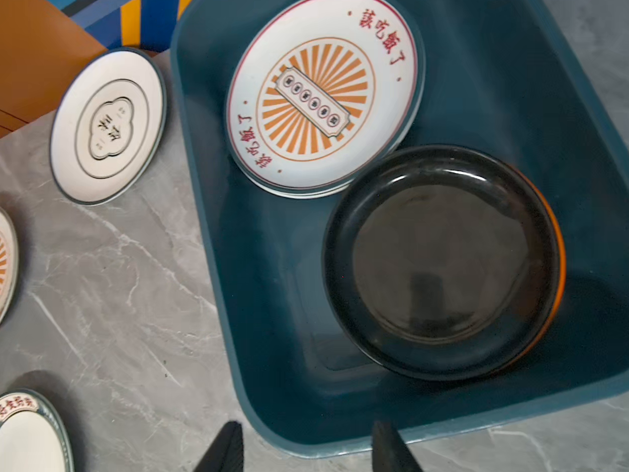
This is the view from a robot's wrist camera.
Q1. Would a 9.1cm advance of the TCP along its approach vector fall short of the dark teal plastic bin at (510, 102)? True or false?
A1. true

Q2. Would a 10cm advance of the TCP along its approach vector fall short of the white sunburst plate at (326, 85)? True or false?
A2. true

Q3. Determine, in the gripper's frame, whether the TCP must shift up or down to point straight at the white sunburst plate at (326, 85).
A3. up

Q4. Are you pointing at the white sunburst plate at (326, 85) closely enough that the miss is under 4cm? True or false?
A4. false

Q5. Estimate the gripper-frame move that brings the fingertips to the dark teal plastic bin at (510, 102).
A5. right 14.7cm, then up 6.6cm, then forward 20.5cm

